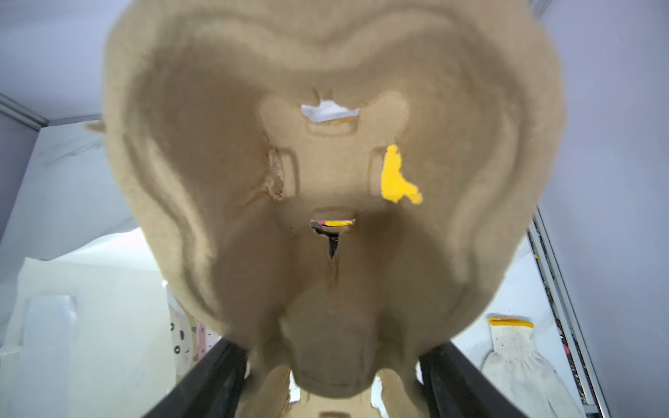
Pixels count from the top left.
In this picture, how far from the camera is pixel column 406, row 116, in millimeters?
Approximately 72 mm.
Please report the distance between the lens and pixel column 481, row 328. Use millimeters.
Approximately 399 mm.
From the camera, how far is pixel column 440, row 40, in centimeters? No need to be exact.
Approximately 5 cm.
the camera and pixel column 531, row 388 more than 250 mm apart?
Yep.
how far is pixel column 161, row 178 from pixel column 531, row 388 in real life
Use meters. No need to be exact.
Approximately 0.54 m.
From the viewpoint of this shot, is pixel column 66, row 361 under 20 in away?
Yep.
